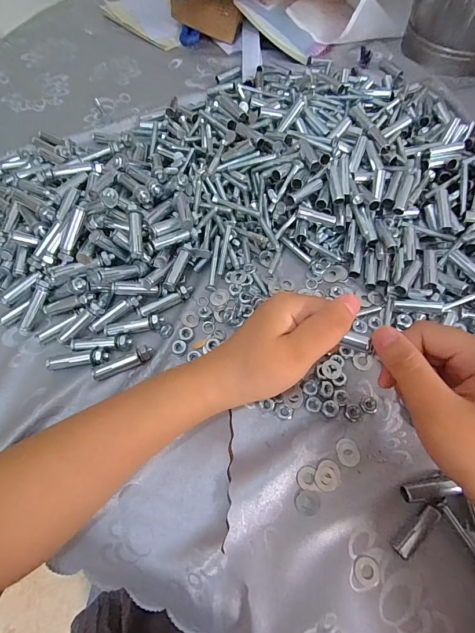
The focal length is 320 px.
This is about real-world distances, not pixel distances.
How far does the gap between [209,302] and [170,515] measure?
0.180 m

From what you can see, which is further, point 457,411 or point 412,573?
point 412,573

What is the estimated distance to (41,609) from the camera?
83.1 cm

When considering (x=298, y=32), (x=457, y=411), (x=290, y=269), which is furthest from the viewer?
(x=298, y=32)

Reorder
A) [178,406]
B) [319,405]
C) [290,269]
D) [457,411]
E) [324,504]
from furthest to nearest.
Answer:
[290,269]
[319,405]
[324,504]
[178,406]
[457,411]

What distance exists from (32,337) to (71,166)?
0.609 ft

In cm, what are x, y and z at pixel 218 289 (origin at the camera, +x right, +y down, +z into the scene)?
(-1.9, -2.7, 32.3)

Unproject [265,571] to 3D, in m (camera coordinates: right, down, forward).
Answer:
(0.019, 0.176, 0.223)

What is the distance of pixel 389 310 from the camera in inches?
11.67

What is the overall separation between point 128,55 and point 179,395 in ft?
1.888

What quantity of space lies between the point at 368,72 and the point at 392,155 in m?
0.202

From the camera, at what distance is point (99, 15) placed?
562 mm

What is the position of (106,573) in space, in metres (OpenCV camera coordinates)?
(-0.097, 0.189, 0.238)

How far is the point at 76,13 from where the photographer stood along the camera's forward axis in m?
0.577

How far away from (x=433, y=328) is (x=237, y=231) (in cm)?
20.4

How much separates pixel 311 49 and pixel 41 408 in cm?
58.3

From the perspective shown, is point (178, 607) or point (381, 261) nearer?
point (178, 607)

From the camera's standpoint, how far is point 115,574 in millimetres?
237

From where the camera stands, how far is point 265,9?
46.6 cm

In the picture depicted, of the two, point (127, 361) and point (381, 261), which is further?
point (381, 261)

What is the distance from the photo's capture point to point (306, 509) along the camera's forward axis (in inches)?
9.33

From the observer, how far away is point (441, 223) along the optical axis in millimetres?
316

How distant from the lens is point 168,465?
10.05 inches
